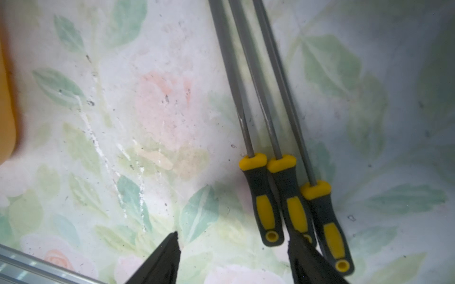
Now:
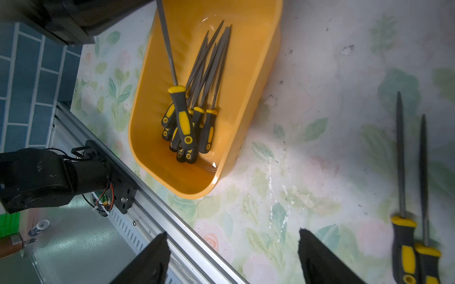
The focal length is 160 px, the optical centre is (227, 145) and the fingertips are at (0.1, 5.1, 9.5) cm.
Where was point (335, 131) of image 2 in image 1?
[165, 10]
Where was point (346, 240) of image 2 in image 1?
[227, 202]
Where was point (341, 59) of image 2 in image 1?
out of view
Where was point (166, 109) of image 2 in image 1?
out of view
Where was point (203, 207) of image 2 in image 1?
[18, 216]
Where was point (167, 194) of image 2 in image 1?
out of view
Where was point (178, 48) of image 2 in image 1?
out of view
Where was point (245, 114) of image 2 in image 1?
out of view
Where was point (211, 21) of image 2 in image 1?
out of view
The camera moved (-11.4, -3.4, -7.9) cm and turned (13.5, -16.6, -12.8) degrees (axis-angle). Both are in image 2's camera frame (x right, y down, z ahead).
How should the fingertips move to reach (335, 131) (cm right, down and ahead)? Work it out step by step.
Same point in image 1: (165, 10)
Lens distortion: small
Without the rotation = (165, 10) rotated by (-13.5, 16.6, 12.8) degrees = (241, 65)
Parallax in x = 241 - 335 = -94 px
Pixels from centre = 241 - 227 = 14 px
Depth = (focal length · move right - pixels from centre · move ahead) / parallax = (160 · (-11.4) - 14 · (-7.9)) / (-94) = (-1824 - (-110.6)) / (-94) = -1713.4 / (-94) = 18.2 cm
Right of the camera = (x - centre x) · depth / focal length = (335 - 227) · 18.2 / 160 = 12.3 cm
Down from the camera = (y - centre y) · depth / focal length = (131 - 145) · 18.2 / 160 = -1.6 cm
Offset = (right, down, depth) - fingertips = (12.3, -1.6, 18.2) - (0.1, 5.1, 9.5) = (12.2, -6.7, 8.7) cm
Between the fingers? no
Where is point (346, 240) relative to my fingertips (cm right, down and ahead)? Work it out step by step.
Same point in image 1: (227, 202)
Lens distortion: small
Without the rotation = (227, 202) rotated by (-13.5, 16.6, 12.8) degrees = (258, 256)
Parallax in x = 258 - 346 = -88 px
Pixels from centre = 258 - 227 = 31 px
Depth = (focal length · move right - pixels from centre · move ahead) / parallax = (160 · (-11.4) - 31 · (-7.9)) / (-88) = (-1824 - (-244.9)) / (-88) = -1579.1 / (-88) = 17.9 cm
Right of the camera ≈ 13.3 cm
Down from the camera ≈ 9.9 cm
Offset = (right, down, depth) - fingertips = (13.3, 9.9, 17.9) - (0.1, 5.1, 9.5) = (13.2, 4.8, 8.4) cm
Between the fingers? no
